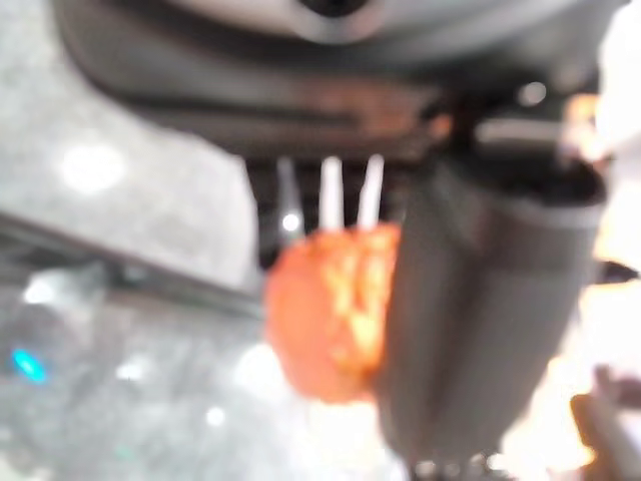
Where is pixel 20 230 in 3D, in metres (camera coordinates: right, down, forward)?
(-0.211, -0.014, 0.202)

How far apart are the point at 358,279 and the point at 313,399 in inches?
2.04

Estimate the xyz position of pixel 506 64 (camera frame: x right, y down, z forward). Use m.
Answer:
(0.025, -0.027, 0.045)

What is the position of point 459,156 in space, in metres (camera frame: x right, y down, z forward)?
(0.020, -0.016, 0.050)

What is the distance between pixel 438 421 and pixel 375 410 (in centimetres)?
2.2

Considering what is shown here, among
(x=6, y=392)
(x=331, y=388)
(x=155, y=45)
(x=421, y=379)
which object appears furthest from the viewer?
(x=6, y=392)

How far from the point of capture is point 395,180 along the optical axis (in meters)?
0.128

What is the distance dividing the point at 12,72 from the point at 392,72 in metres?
0.582

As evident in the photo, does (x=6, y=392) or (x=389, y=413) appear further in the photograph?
(x=6, y=392)

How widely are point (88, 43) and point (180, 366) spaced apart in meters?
0.291

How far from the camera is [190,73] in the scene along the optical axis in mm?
45

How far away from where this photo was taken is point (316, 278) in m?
0.120

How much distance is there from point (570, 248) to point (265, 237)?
0.110m

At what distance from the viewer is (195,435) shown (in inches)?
10.96

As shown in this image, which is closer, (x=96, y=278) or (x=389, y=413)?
(x=389, y=413)

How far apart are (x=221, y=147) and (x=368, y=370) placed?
0.085 metres

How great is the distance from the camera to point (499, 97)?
0.157ft

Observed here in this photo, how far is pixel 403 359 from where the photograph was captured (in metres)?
0.065

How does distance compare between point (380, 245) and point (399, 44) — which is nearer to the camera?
point (399, 44)

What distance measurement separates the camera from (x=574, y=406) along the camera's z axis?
14.3 centimetres

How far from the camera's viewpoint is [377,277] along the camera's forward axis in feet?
0.394

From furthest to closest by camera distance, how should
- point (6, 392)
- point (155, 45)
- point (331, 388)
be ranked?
point (6, 392), point (331, 388), point (155, 45)

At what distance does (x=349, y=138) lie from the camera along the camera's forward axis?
0.214ft
